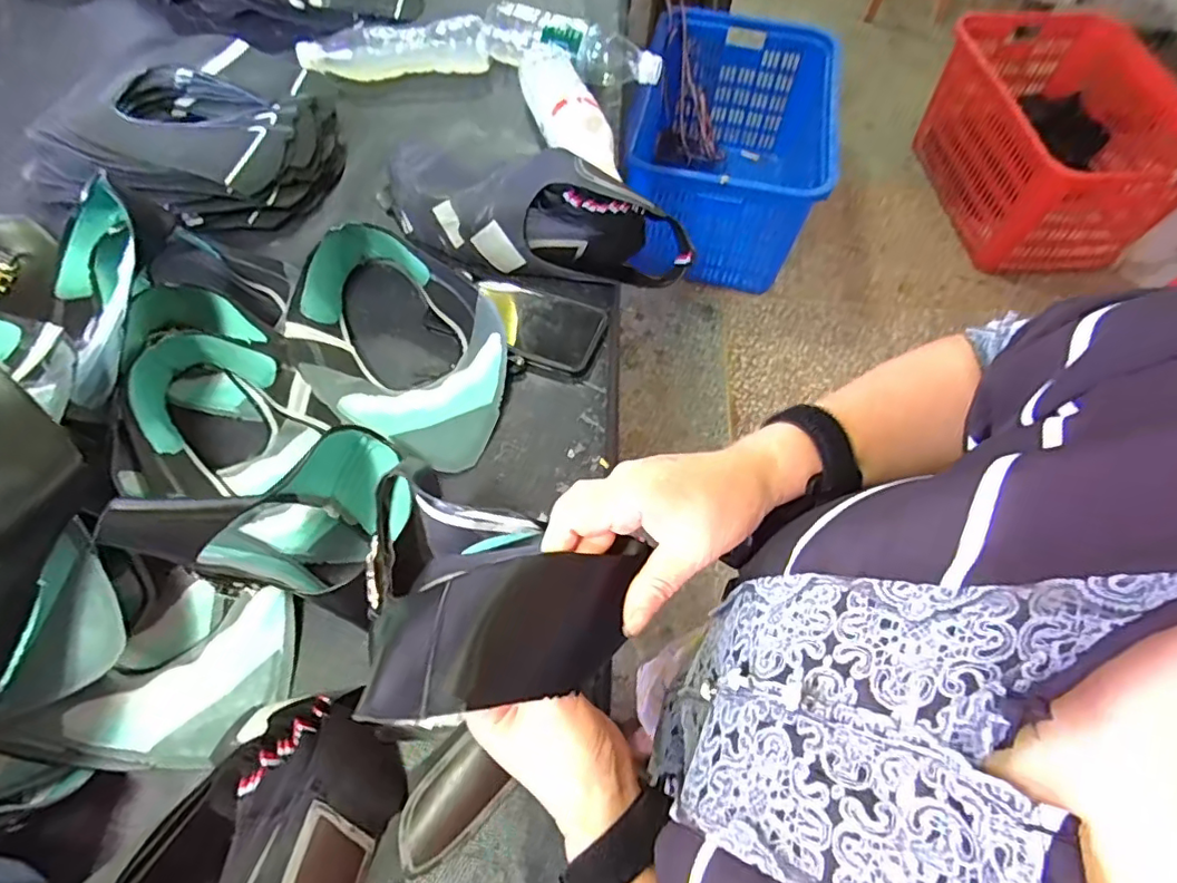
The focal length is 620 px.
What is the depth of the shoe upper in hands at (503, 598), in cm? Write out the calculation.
Edge pixels: (368, 559), (647, 559)
True span ≈ 13.9 cm
Span in pixels = 647 - 368 = 279 px
Depth = focal length · true span / span in pixels = 620 · 13.9 / 279 = 30.9 cm
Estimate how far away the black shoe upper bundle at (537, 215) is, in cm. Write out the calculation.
Edge pixels: (379, 203), (682, 226)
True span ≈ 30.6 cm
Span in pixels = √((682 - 379)² + (226 - 203)²) = 304 px
Depth = focal length · true span / span in pixels = 620 · 30.6 / 304 = 62.4 cm
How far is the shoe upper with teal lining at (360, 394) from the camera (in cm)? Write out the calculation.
Edge pixels: (294, 288), (502, 399)
True span ≈ 20.9 cm
Span in pixels = √((502 - 294)² + (399 - 288)²) = 236 px
Depth = focal length · true span / span in pixels = 620 · 20.9 / 236 = 54.9 cm
